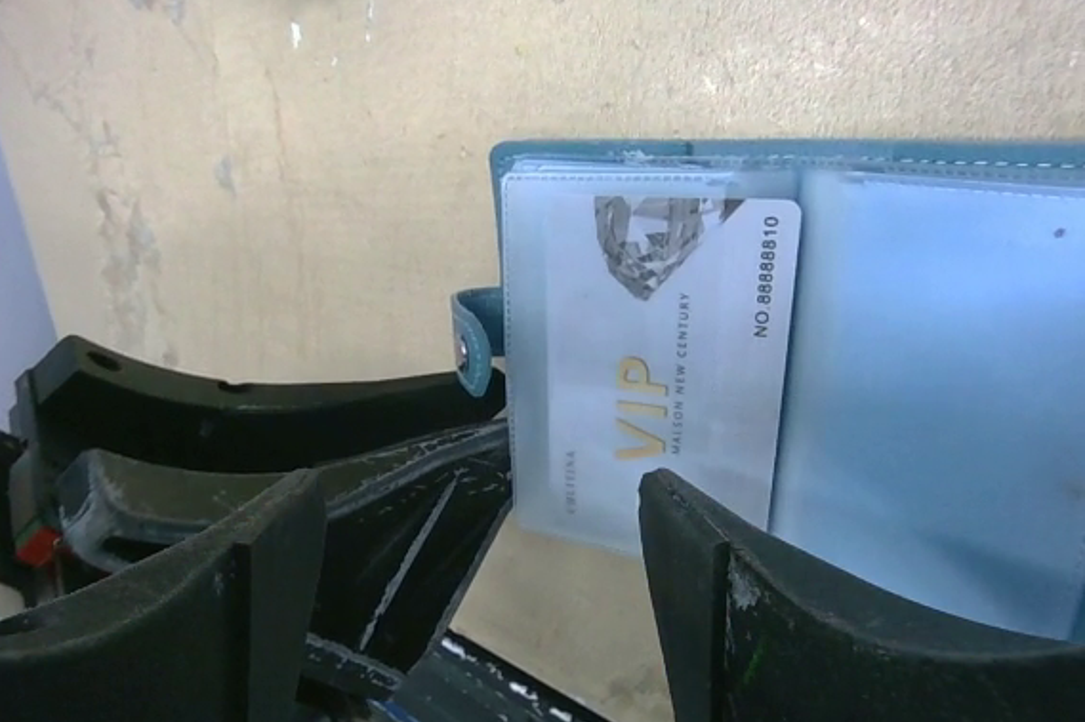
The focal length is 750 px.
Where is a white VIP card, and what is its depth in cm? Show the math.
Position in the image: (668, 315)
Endpoints: (546, 366), (784, 375)
Apparent span = sqrt((784 - 546)^2 + (375 - 366)^2) = 238 px
Real span: about 5.5 cm
Depth = focal length * real span / apparent span = 750 * 5.5 / 238 = 17.3 cm
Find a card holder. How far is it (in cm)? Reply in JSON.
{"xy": [929, 454], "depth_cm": 14.0}
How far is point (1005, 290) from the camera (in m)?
0.121
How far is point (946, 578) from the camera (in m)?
0.147
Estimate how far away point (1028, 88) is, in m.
0.121
